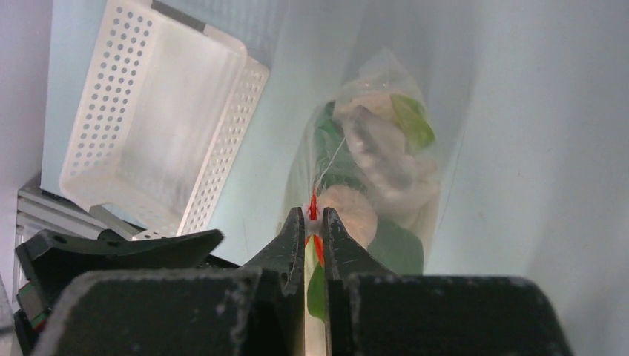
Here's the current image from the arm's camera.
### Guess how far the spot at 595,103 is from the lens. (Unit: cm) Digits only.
33.2

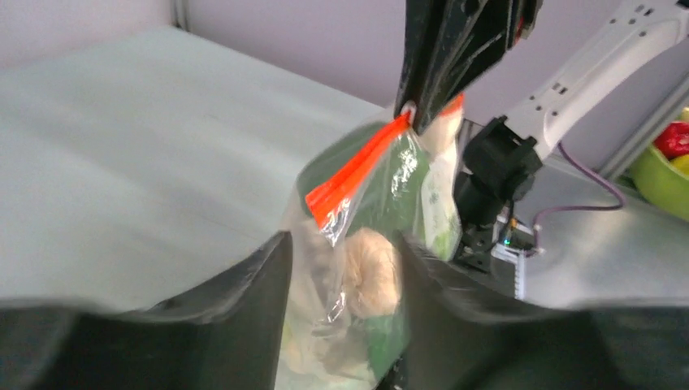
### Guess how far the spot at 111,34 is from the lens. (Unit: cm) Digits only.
70.8

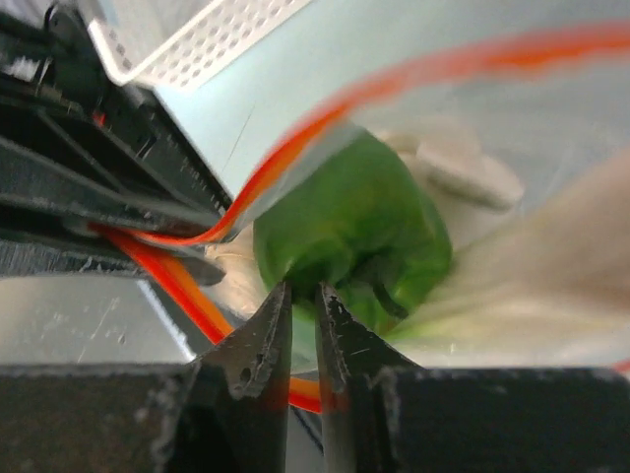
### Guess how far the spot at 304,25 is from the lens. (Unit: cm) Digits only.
36.6

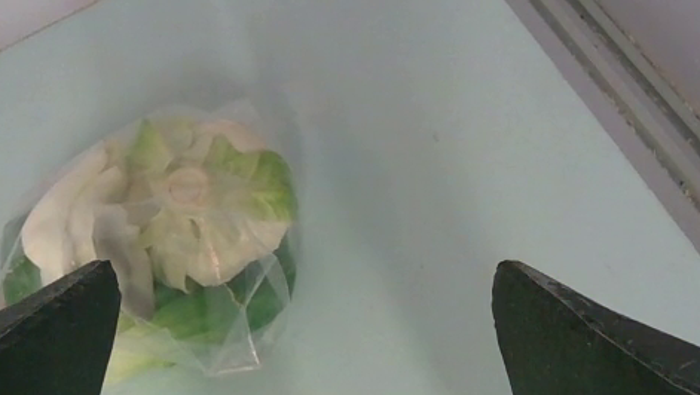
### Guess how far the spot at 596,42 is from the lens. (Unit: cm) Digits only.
50.0

